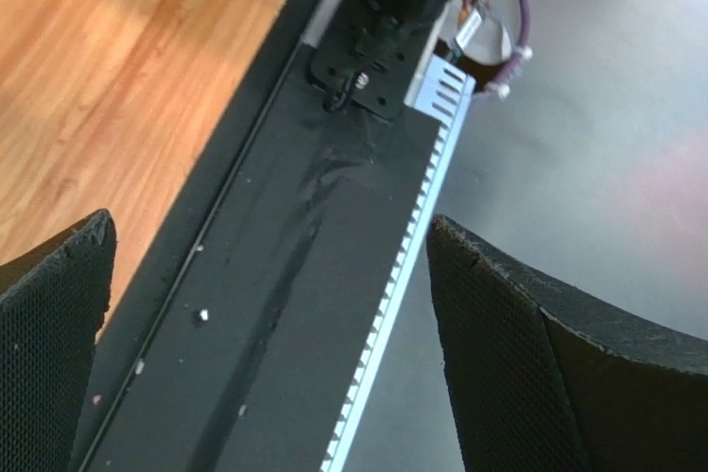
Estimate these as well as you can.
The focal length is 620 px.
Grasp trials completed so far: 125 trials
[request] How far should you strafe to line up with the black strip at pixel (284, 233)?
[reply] 0.6 cm to the right
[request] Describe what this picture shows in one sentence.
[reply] Two dark textured gripper fingers are over a black surface with a slotted pale metal strip, with wood-grain on the left, a grey surface on the right and some cabling at the top.
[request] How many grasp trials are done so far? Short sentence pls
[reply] 125 grasp trials are done so far.
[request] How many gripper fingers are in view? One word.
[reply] Two
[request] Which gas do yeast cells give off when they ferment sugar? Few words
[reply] Carbon dioxide gas
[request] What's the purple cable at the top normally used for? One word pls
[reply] Wiring
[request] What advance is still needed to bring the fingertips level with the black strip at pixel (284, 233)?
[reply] approximately 12.3 cm
